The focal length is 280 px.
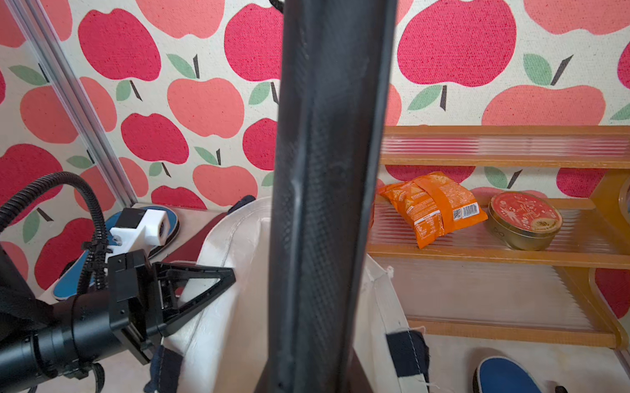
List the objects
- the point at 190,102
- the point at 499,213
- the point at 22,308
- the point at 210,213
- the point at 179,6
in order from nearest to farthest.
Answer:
the point at 22,308, the point at 499,213, the point at 179,6, the point at 190,102, the point at 210,213

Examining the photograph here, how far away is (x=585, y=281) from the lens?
1.750 feet

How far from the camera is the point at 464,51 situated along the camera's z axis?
502 millimetres

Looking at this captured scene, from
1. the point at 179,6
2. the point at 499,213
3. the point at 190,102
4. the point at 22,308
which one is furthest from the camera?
the point at 190,102

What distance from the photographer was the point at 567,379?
45.0 centimetres

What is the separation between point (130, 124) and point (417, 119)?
0.716 m

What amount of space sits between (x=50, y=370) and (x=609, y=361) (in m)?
0.750

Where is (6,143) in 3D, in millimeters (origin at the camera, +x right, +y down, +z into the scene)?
(-651, -104, 576)

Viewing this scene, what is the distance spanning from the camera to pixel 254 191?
2.553 feet

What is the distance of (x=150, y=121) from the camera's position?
0.719 m

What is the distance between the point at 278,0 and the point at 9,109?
0.604 metres

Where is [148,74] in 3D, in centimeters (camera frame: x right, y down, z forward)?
(-38.7, -26.3, 64.7)

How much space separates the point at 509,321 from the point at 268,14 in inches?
27.54

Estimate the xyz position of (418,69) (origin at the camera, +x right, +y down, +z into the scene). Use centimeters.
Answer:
(19.3, -22.0, 53.5)

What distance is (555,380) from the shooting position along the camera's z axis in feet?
1.476

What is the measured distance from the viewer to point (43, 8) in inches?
23.95

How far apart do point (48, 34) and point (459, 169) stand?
95.9 centimetres

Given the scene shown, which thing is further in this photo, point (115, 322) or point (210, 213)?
point (210, 213)

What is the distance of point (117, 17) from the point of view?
58.9 cm

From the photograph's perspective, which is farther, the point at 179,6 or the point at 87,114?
the point at 87,114

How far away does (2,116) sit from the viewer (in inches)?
22.39

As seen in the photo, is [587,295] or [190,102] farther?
[190,102]

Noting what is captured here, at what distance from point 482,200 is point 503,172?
0.143m
